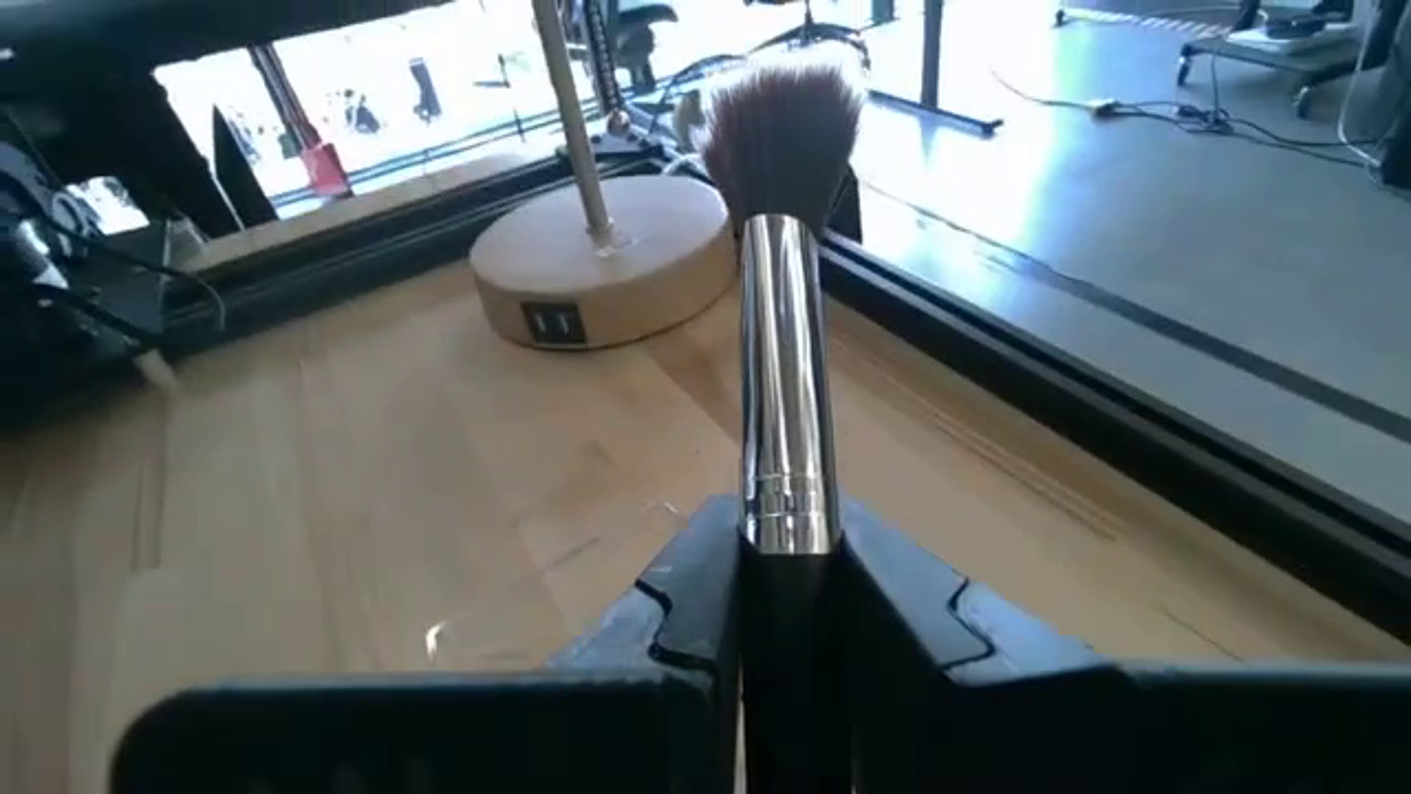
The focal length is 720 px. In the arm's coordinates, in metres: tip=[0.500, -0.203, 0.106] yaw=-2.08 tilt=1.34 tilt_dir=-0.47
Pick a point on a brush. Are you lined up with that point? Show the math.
Brush: at (788, 351)
Going straight down, the gripper lands at: (788, 521)
Offset right in the image ~ 0.003 m
Offset up in the image ~ 0.005 m
Image right, in the arm's axes = (cos(yaw), sin(yaw)) = (cos(-2.08), sin(-2.08)) = (-0.487, -0.873)
Image up, in the arm's axes = (-sin(yaw), cos(yaw)) = (0.873, -0.487)
Move = offset right * image right + offset up * image up = 0.003 * (-0.487, -0.873) + 0.005 * (0.873, -0.487) = (0.003, -0.005) m
Goal = tip + move = (0.500, -0.203) + (0.003, -0.005) = (0.503, -0.208) m
Length of the move = sqrt(0.003**2 + (-0.005)**2) = 0.006 m
Lined up (within 0.02 m)? 0.006 < 0.02, so yes
